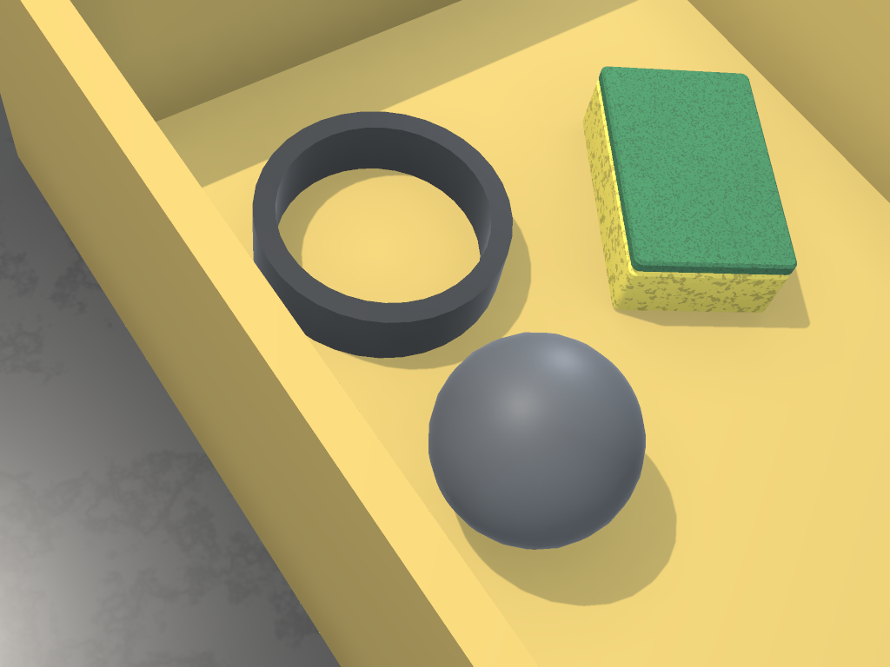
**Question:** The sponge near (685, 192) vs the ball near (536, 440): is the first one farther from the camera? Yes or no?
**Answer:** yes

**Question:** What depth would a depth sensor at the camera report for the spot at pixel (322, 467)? Answer in cm. Tell me briefly.
**Answer:** Roughly 26.0 centimetres.

**Question:** Looking at this photo, what's the depth of the spot at pixel (694, 507)? Answer in cm. Tell me briefly.
**Answer:** 38.6 centimetres or so.

**Question:** the depth at the spot at pixel (493, 300)? Answer in cm. Tell me briefly.
**Answer:** It's roughly 41.7 centimetres from the lens.

**Question:** From where this photo was taken, how far away is the spot at pixel (707, 103)? Answer in cm. Tell me briefly.
**Answer:** The spot at pixel (707, 103) sits about 43.7 centimetres away.

**Question:** The spot at pixel (130, 287) — depth? Answer in cm. Tell me briefly.
**Answer:** About 35.5 centimetres.

**Question:** i need the depth for the spot at pixel (768, 149)
Answer in cm. Tell me briefly.
**Answer:** The spot at pixel (768, 149) sits about 47.4 centimetres away.

**Question:** Kindly provide the distance between the sponge near (685, 192) and the ball near (536, 440). Answer in cm. Tell me briefly.
**Answer:** About 13.8 centimetres, straight-line.

